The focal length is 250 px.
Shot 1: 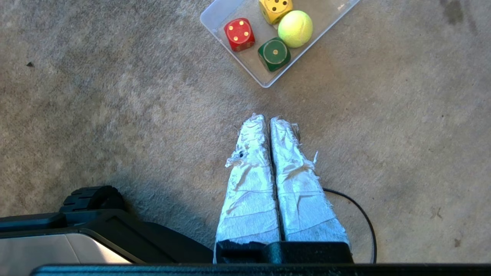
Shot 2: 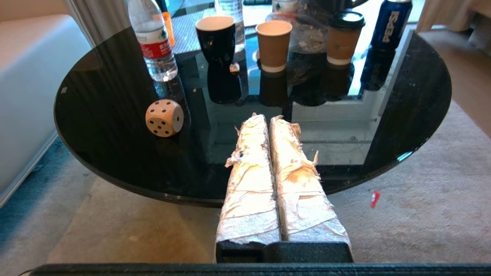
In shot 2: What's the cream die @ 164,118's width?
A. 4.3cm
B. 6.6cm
B
